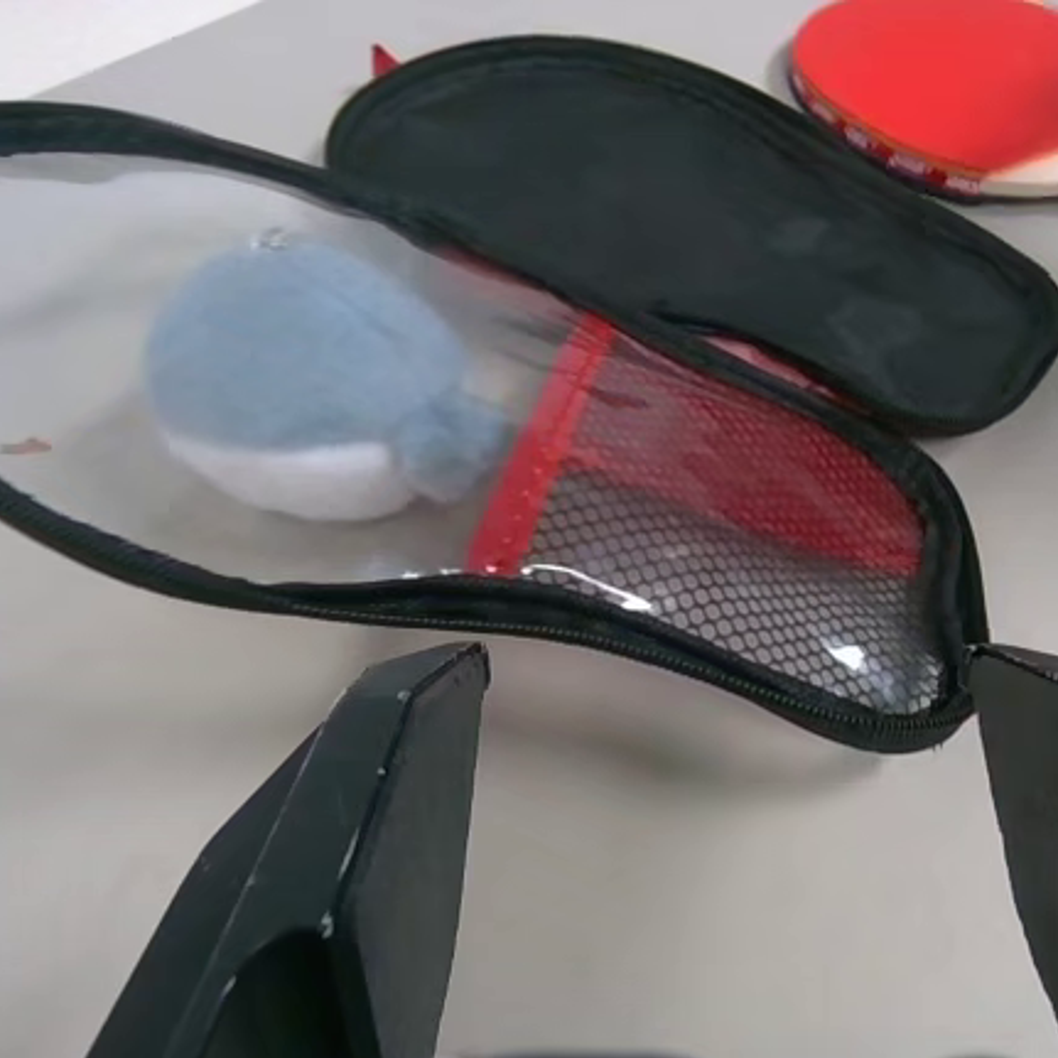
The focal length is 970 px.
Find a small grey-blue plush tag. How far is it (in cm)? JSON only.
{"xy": [308, 384], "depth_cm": 21.4}
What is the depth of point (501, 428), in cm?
21.7
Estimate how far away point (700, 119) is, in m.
0.36
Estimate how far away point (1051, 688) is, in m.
0.09
